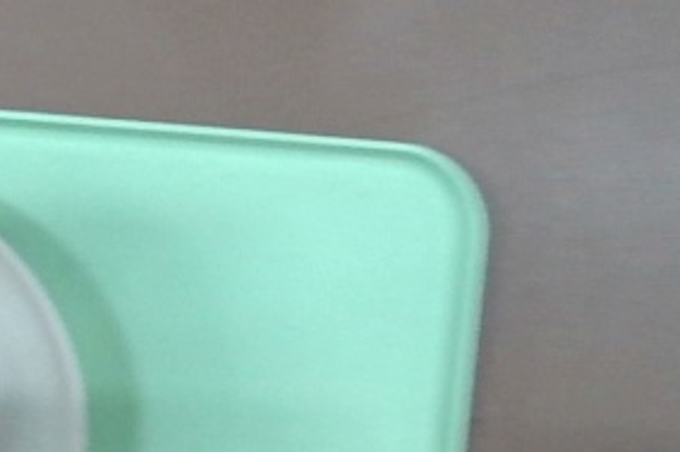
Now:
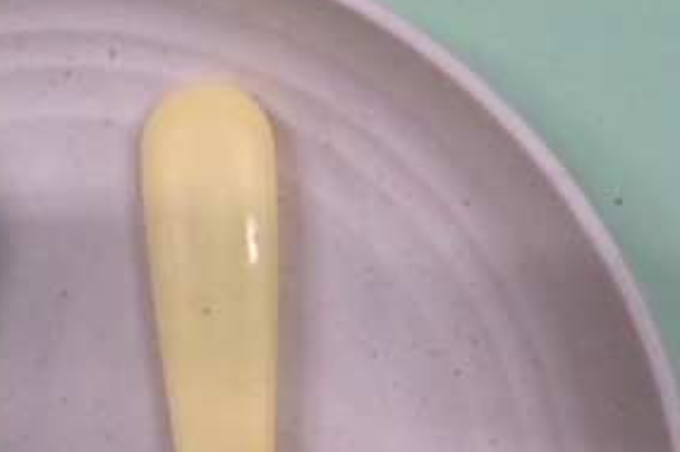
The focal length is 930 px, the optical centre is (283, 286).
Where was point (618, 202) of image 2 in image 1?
[86, 266]
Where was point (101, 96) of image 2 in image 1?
out of view
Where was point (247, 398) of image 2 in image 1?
out of view
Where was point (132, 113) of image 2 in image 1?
out of view
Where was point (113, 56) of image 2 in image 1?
out of view
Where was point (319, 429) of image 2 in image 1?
out of view
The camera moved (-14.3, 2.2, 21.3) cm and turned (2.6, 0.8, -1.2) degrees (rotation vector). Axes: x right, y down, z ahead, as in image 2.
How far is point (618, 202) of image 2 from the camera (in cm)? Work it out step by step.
In image 1: (86, 266)
Lens distortion: small
Without the rotation = (86, 266) rotated by (-2.6, -0.8, 1.2) degrees = (72, 304)
Disparity in x = 72 - 618 = -546 px
Pixels from centre = 72 - 283 = -211 px
Depth = (focal length * move right - pixels from centre * move ahead) / disparity = (930 * (-14.3) - (-211) * 21.3) / (-546) = (-13299 - (-4494.3)) / (-546) = -8804.7 / (-546) = 16.1 cm
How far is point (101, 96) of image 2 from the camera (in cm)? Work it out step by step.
In image 1: out of view, so can't triangulate
Depth: about 15.7 cm
